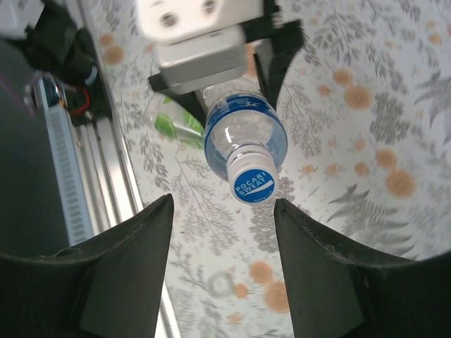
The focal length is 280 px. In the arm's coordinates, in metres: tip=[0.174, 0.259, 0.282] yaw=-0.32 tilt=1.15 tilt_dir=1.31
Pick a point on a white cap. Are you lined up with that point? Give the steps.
White cap: at (251, 167)
Where the gripper would land if it went straight down: (246, 230)
Error right in the picture: about 0.015 m
Error up in the picture: about 0.023 m
Picture right, in the arm's axes = (cos(yaw), sin(yaw)) = (cos(-0.32), sin(-0.32)) = (0.949, -0.315)
Picture up, in the arm's axes = (-sin(yaw), cos(yaw)) = (0.315, 0.949)
Move = error right * picture right + error up * picture up = 0.015 * (0.949, -0.315) + 0.023 * (0.315, 0.949) = (0.021, 0.017) m
Target = tip + move = (0.174, 0.259) + (0.021, 0.017) = (0.195, 0.276) m
Distance to move = sqrt(0.021^2 + 0.017^2) = 0.027 m
Lined up (within 0.02 m)? 0.027 >= 0.02, so no
